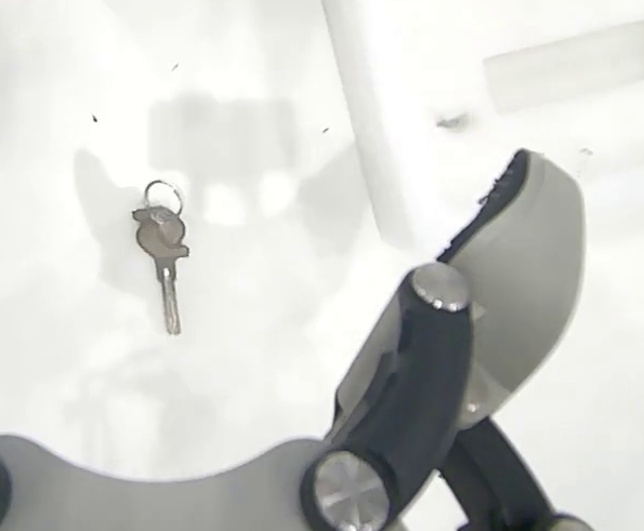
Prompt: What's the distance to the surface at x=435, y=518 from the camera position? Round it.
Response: about 31 cm

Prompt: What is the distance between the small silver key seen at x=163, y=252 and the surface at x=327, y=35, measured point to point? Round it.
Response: about 13 cm

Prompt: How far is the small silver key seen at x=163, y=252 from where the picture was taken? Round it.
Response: about 25 cm

